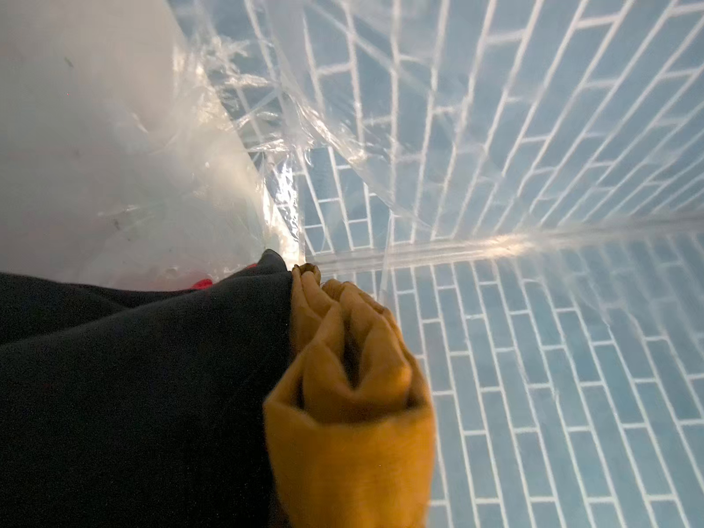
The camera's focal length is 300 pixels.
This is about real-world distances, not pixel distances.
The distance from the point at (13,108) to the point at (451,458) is 59cm.
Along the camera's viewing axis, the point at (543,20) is 28cm out.
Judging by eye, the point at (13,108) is 11cm from the camera.
